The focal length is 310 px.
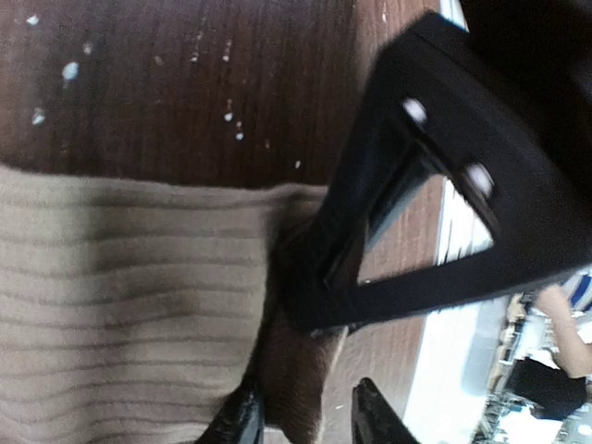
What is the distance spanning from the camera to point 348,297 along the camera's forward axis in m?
0.073

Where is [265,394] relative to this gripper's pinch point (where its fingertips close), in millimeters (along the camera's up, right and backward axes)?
(-3, -14, -3)

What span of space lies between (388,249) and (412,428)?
19.2 centimetres

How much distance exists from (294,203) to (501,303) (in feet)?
1.517

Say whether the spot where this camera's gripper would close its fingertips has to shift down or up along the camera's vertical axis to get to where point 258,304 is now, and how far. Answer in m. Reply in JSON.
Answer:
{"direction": "up", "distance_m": 0.031}

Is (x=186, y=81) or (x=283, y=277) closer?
(x=186, y=81)

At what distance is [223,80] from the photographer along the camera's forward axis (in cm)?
7.3

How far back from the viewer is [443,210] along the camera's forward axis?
0.595 ft

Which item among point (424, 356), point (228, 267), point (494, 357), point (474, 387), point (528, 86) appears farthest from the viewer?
point (494, 357)

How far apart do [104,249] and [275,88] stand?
6.4cm

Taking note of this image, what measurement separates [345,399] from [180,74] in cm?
14.8

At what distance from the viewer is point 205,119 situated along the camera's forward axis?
0.072 metres

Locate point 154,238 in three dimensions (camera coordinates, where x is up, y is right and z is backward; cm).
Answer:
(-0.2, -3.5, -6.8)

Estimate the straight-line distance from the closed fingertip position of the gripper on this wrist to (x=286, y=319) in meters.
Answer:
0.026

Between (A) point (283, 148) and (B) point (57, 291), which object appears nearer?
(B) point (57, 291)

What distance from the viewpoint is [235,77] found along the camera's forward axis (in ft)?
0.248

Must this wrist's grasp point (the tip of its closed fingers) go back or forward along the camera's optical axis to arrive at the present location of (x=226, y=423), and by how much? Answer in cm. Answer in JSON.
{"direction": "back", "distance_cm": 2.8}

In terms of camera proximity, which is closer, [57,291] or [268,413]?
[57,291]

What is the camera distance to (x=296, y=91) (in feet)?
0.297

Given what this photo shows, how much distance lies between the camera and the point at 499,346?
489 millimetres

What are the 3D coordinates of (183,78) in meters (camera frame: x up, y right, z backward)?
(0.037, -0.029, -0.066)

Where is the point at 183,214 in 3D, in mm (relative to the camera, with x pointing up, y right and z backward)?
(4, -29, -72)

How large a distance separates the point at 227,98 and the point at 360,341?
11.5 centimetres

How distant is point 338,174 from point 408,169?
0.062 feet

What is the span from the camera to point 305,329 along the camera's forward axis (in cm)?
8.3

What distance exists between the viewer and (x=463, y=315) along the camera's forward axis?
249mm

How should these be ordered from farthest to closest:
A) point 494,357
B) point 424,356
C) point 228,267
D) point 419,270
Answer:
point 494,357
point 424,356
point 228,267
point 419,270
